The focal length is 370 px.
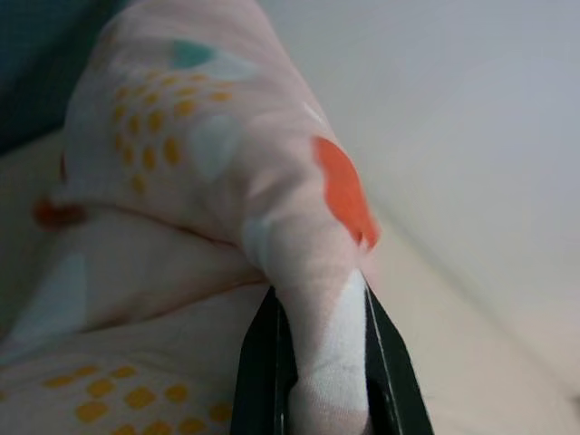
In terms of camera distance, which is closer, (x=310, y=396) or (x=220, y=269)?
(x=310, y=396)

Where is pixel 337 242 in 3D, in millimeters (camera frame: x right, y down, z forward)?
(9, 5, 73)

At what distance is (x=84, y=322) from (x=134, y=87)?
0.289 ft

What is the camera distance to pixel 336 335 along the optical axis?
6.7 cm

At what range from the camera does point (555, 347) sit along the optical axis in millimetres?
872

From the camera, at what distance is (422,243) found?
826 mm

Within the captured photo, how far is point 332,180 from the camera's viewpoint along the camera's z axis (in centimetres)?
8.8

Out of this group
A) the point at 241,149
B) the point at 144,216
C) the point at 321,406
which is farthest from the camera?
the point at 144,216

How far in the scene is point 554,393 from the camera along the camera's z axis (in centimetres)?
84.6

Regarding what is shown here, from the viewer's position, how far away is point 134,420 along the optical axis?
0.083 meters

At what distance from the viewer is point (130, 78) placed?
0.147 m

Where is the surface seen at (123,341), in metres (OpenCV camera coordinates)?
(-0.050, 0.037, 0.108)

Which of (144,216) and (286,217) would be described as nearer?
(286,217)

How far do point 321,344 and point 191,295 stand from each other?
0.062m

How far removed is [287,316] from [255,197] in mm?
29

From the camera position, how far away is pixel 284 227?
75 millimetres

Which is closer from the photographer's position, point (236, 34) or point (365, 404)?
point (365, 404)

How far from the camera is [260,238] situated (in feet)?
0.254

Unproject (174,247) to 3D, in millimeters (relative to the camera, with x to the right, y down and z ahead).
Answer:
(-39, 10, 122)

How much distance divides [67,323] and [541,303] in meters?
0.965

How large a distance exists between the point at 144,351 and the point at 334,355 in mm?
62

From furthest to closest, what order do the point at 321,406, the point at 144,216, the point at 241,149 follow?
the point at 144,216 > the point at 241,149 > the point at 321,406

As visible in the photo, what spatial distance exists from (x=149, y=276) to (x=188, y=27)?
0.113 m
